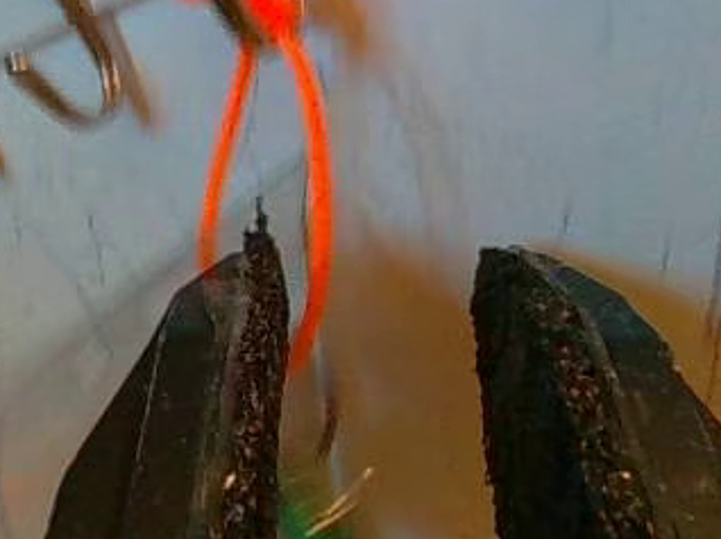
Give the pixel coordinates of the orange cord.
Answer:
(275, 121)

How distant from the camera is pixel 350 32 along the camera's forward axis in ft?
0.380

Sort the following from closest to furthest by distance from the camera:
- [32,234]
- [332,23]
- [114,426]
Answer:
1. [114,426]
2. [332,23]
3. [32,234]

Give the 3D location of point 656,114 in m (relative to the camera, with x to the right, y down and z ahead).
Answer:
(0.034, -0.018, 0.109)

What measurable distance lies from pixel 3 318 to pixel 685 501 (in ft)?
0.457

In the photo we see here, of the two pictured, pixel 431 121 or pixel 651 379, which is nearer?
pixel 651 379

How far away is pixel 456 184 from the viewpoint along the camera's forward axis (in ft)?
0.383

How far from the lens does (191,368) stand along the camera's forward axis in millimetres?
84

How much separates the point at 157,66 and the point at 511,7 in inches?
2.06

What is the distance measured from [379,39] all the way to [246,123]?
0.95 inches

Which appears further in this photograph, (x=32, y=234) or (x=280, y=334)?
(x=32, y=234)

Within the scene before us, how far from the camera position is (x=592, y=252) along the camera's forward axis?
0.370ft

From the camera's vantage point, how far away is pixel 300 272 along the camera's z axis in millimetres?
128

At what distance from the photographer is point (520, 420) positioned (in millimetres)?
91

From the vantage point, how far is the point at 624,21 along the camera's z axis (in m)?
0.105

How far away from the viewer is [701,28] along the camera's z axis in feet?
0.334

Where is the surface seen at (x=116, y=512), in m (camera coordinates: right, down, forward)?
(-0.019, 0.019, 0.073)

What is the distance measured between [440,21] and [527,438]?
5.0cm
